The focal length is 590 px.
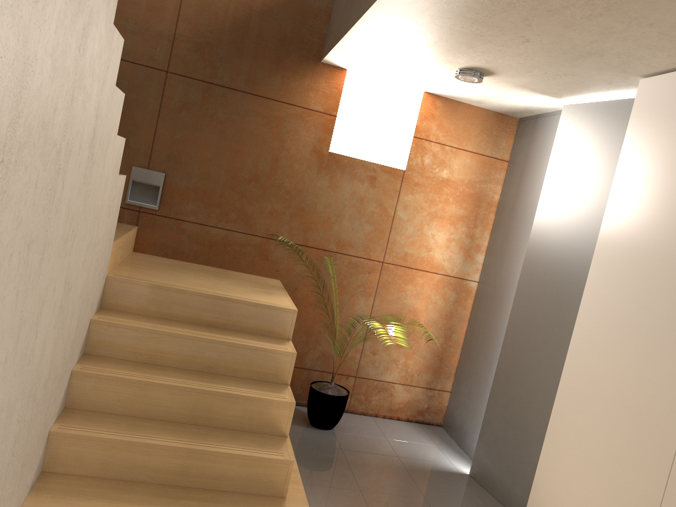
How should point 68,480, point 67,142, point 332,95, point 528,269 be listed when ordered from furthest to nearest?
point 332,95, point 528,269, point 68,480, point 67,142

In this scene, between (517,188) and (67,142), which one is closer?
(67,142)

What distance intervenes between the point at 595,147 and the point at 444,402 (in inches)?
91.7

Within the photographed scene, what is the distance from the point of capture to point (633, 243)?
2.75 metres

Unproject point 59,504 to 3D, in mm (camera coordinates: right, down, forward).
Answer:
(-1074, 964, 2254)

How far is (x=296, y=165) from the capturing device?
4.24 m

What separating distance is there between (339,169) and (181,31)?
143 cm

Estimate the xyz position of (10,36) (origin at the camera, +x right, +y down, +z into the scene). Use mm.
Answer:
(-659, -437, 1179)

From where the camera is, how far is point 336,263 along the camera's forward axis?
439 cm

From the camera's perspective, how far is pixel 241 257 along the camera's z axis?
4243 mm

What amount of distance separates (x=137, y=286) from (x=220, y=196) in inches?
46.7

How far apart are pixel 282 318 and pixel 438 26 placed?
1754 millimetres

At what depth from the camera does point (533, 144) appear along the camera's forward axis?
14.0ft

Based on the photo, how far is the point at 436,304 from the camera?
4598 millimetres

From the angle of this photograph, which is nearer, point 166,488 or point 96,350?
point 166,488

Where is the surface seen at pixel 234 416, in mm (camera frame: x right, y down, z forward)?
(-501, 789, 2840)

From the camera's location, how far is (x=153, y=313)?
3.19 meters

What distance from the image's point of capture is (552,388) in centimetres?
339

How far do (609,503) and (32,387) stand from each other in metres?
2.39

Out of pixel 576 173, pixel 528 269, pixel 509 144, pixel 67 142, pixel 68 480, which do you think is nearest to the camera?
pixel 67 142

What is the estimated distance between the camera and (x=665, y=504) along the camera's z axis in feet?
7.52

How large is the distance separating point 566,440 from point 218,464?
1.70m

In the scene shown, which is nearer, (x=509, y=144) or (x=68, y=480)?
(x=68, y=480)
